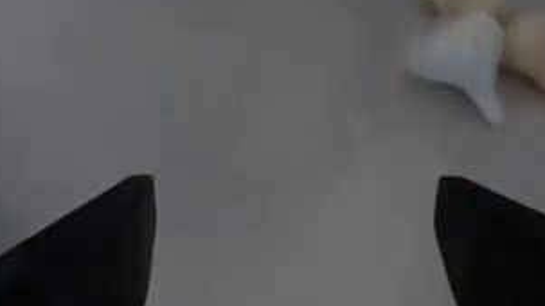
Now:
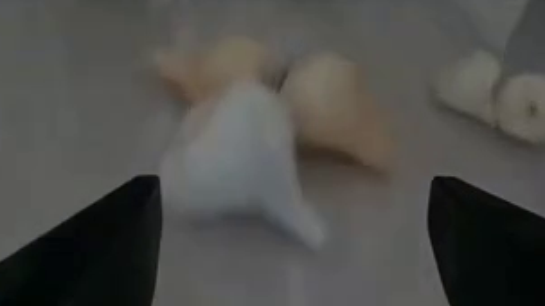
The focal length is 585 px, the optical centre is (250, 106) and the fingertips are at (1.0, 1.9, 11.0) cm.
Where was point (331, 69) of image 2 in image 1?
[543, 22]
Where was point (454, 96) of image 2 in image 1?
out of view
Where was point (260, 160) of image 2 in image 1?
[472, 61]
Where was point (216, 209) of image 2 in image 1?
[435, 79]
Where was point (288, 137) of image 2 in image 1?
[496, 54]
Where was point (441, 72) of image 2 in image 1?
out of view
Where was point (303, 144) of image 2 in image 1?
[505, 65]
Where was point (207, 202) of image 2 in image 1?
[428, 73]
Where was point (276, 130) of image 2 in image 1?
[489, 44]
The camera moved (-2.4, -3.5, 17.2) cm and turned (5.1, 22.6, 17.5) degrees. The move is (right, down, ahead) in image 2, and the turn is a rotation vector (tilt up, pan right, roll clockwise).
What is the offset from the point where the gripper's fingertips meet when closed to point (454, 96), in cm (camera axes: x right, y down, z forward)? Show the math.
In image 1: out of view, so can't triangulate
Estimated depth ≈ 32.4 cm
Right of the camera = (x - centre x) * depth / focal length = (454 - 250) * 32.4 / 585 = 11.3 cm
Down from the camera = (y - centre y) * depth / focal length = (96 - 106) * 32.4 / 585 = -0.6 cm
Offset = (right, down, depth) - fingertips = (11.3, -0.6, 32.4) - (1.0, 1.9, 11.0) = (10.3, -2.5, 21.4) cm
Between the fingers? no
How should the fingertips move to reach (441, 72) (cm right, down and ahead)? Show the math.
In image 1: out of view, so can't triangulate
Estimated depth ≈ 34.0 cm
Right of the camera = (x - centre x) * depth / focal length = (441 - 250) * 34.0 / 585 = 11.1 cm
Down from the camera = (y - centre y) * depth / focal length = (72 - 106) * 34.0 / 585 = -2.0 cm
Offset = (right, down, depth) - fingertips = (11.1, -2.0, 34.0) - (1.0, 1.9, 11.0) = (10.1, -3.9, 23.0) cm
Between the fingers? no
